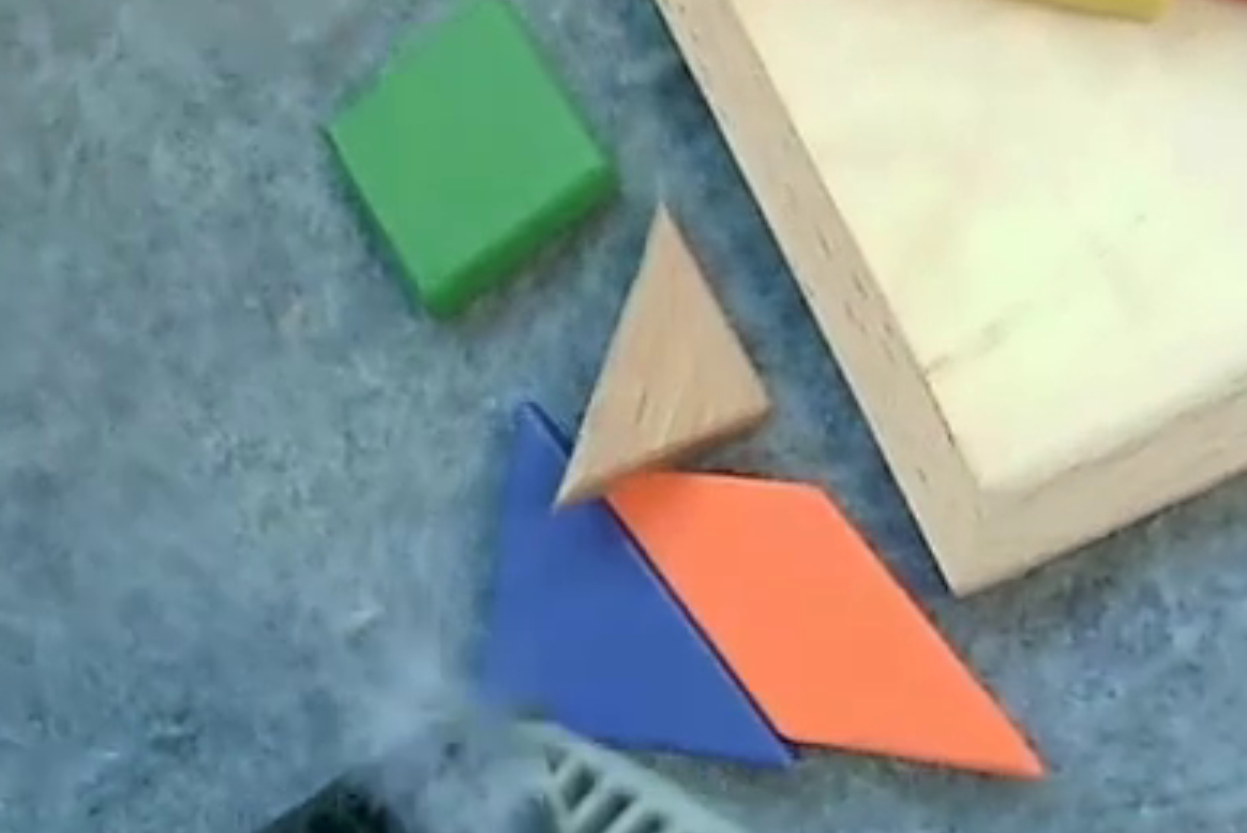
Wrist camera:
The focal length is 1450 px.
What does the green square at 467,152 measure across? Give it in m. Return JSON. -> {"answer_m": 0.035}
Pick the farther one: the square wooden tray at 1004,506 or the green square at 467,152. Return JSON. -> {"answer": "green square"}
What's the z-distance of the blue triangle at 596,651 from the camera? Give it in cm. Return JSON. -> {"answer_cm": 20.5}
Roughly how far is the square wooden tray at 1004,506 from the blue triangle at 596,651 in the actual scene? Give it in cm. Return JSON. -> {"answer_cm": 5.9}
